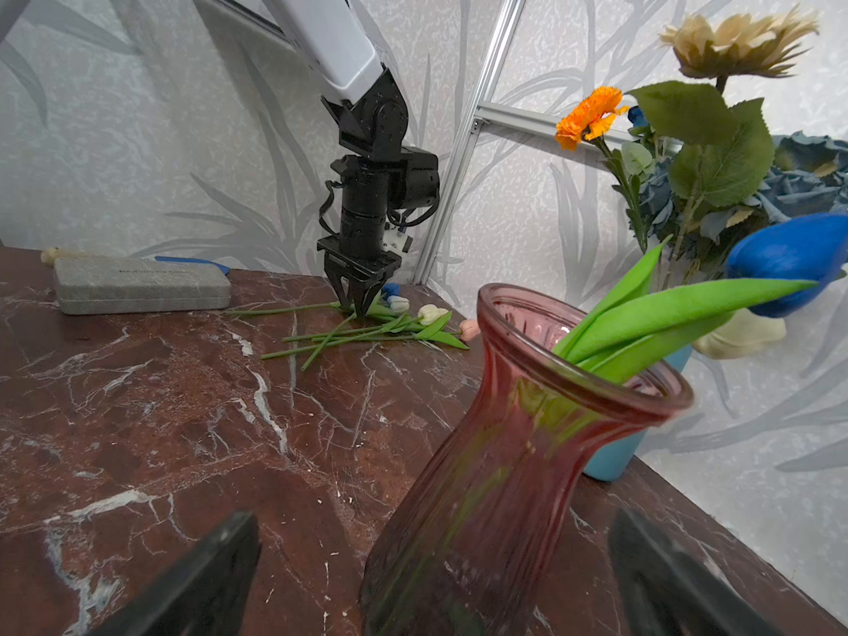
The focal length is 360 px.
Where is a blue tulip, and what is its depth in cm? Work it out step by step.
Location: (801, 248)
Edge pixels: (778, 224), (818, 294)
Apparent size = √((818 − 778)² + (294 − 224)²) = 81 px
Actual size ≈ 3.1 cm
Depth = focal length × actual size / apparent size = 360 × 3.1 / 81 = 13.8 cm
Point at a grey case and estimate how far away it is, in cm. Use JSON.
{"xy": [98, 283], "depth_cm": 37.9}
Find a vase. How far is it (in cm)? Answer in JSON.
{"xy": [462, 550], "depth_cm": 17.6}
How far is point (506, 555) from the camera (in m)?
0.17
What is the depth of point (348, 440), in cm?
36.3
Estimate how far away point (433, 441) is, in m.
0.41
